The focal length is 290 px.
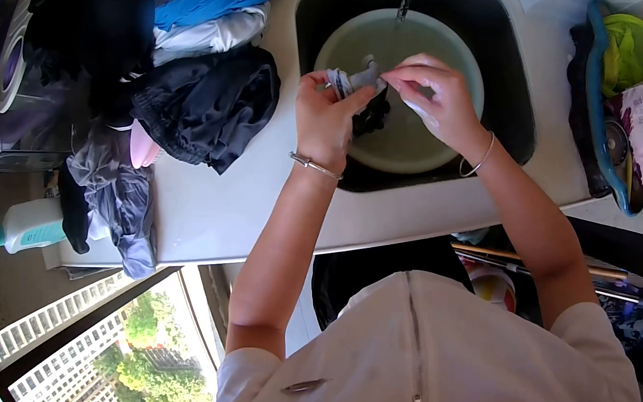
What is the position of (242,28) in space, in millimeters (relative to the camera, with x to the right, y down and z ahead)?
(-108, -219, 316)

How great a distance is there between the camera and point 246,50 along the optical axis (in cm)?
34.0

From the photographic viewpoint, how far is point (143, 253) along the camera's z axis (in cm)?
41.7

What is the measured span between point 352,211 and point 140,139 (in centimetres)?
34.0

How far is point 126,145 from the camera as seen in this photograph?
1.299 feet

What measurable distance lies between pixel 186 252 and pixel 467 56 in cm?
60.8

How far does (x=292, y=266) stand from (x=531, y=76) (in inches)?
18.39

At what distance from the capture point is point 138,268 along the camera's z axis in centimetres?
43.1

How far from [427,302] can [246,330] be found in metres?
0.203

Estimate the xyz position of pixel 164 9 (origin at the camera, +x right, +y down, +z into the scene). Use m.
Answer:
(-0.212, -0.238, 0.272)

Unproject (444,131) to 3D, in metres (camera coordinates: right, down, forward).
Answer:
(0.127, -0.072, 0.276)

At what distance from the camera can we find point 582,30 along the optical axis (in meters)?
0.288

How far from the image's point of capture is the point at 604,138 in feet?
0.836

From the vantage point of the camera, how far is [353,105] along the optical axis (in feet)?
0.930

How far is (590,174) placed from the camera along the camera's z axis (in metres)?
0.335

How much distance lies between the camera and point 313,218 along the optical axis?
0.295 m

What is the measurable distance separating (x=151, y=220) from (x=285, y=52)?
343 mm
